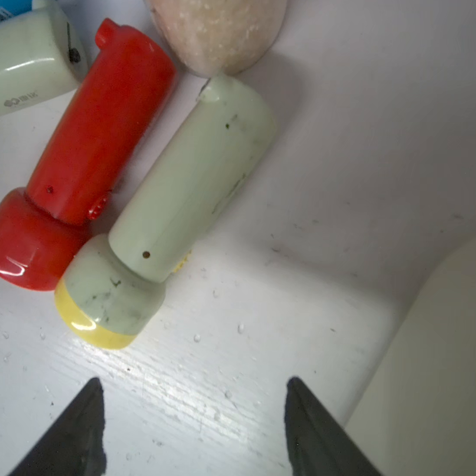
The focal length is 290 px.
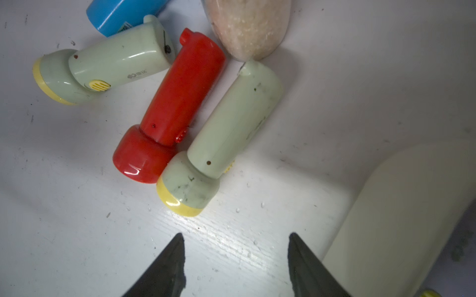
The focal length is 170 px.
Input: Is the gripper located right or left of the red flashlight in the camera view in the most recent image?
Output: right
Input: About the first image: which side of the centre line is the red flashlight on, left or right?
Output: left
